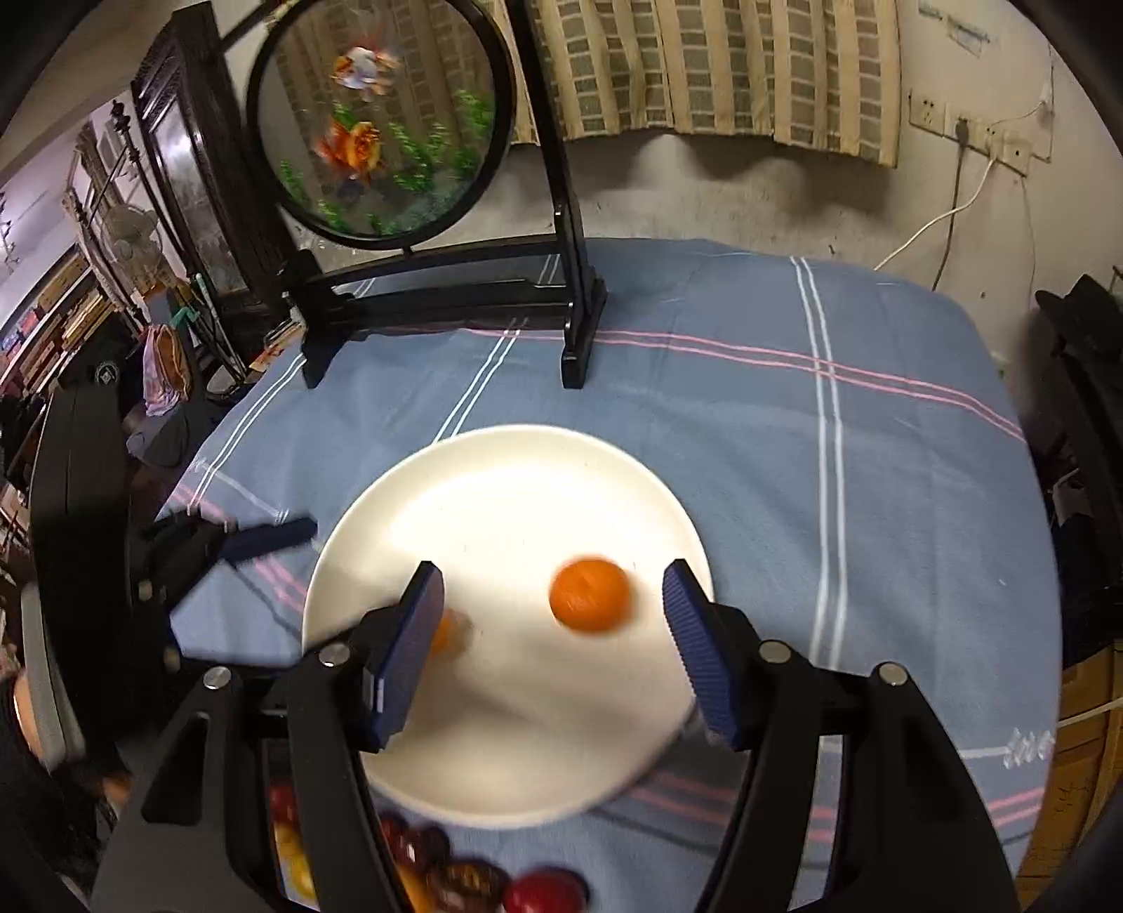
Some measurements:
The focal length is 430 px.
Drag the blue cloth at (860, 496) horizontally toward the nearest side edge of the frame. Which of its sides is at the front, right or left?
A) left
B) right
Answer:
B)
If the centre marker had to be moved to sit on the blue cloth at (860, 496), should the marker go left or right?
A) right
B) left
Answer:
A)
